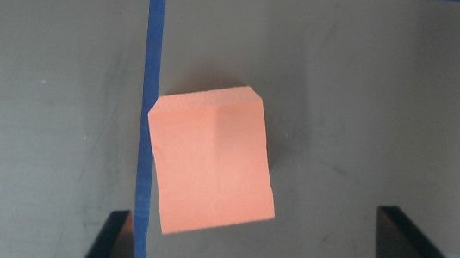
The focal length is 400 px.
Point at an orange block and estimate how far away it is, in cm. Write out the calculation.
Location: (208, 134)
Edges: (155, 165), (266, 152)
Size in pixels = sqrt((266 - 155)**2 + (165 - 152)**2) = 112 px
Physical size ~ 5.8 cm
Depth = focal length * physical size / size in pixels = 400 * 5.8 / 112 = 20.7 cm
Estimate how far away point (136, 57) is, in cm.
25.7
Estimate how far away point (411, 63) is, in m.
0.267
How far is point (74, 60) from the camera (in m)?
0.255
